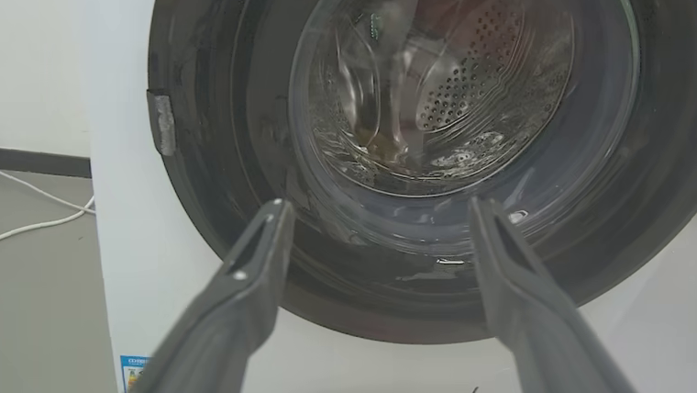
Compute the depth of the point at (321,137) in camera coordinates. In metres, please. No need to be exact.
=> 0.42 metres
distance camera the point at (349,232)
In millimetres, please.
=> 444 millimetres
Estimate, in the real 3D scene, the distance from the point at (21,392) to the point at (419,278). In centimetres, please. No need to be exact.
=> 57 centimetres
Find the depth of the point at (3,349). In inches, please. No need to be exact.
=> 27 inches
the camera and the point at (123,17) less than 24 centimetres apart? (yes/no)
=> no
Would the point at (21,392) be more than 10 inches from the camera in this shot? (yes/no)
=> yes
